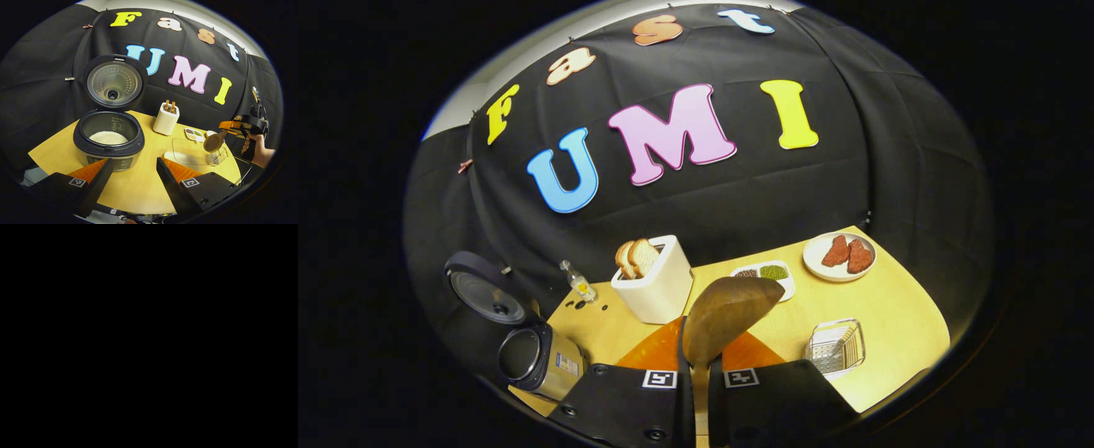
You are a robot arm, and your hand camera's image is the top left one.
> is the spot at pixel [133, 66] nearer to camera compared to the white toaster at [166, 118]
Yes
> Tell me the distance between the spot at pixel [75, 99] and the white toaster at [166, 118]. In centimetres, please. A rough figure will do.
85cm
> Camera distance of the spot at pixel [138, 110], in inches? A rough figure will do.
35in
